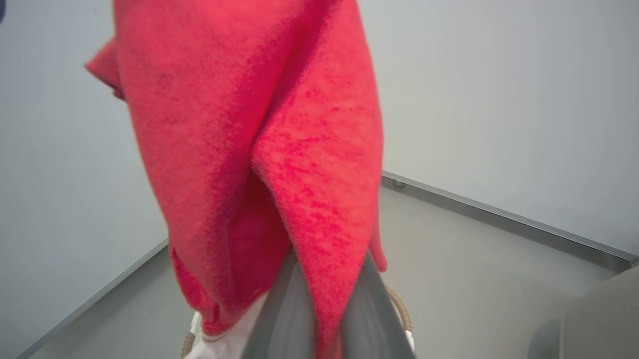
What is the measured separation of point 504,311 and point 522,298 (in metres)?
0.06

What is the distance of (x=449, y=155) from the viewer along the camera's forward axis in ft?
1.86

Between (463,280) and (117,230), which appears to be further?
(463,280)

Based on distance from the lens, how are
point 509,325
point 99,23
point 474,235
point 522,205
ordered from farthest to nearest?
point 474,235 > point 522,205 > point 509,325 > point 99,23

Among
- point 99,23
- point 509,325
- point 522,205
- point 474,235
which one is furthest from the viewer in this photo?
point 474,235

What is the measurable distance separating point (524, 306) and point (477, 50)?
521 millimetres

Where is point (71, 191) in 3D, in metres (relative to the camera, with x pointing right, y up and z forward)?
(-0.404, -0.021, 0.381)

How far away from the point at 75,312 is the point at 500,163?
0.90m

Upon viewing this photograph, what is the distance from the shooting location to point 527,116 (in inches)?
17.40

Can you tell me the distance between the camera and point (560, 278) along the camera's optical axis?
1.735 ft

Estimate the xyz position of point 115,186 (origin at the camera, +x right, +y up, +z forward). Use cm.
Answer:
(-37.2, -1.4, 43.6)

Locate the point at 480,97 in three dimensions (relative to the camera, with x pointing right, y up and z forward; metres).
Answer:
(0.314, 0.157, 0.468)

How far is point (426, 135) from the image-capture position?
0.57 meters

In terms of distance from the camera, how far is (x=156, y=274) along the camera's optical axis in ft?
1.93

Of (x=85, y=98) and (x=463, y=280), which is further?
(x=463, y=280)

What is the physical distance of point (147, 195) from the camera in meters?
0.49

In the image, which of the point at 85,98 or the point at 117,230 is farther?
the point at 117,230

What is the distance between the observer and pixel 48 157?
1.132ft

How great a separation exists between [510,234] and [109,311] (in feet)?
3.23

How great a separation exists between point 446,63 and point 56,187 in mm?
707

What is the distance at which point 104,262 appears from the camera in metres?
0.46

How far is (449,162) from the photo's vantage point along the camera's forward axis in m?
0.57

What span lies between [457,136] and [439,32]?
0.21 meters
